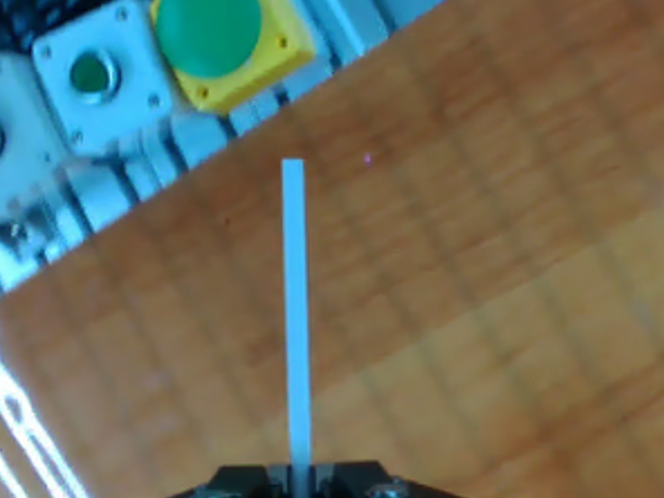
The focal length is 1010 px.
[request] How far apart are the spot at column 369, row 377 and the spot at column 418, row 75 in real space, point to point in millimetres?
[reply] 186mm
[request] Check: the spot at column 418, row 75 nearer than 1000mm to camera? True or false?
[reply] true
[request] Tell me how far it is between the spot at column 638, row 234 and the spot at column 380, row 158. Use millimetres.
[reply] 154mm
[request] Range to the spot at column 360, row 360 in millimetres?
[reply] 624mm
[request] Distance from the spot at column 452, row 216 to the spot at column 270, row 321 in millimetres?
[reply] 133mm
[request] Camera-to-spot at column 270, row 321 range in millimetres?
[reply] 638mm
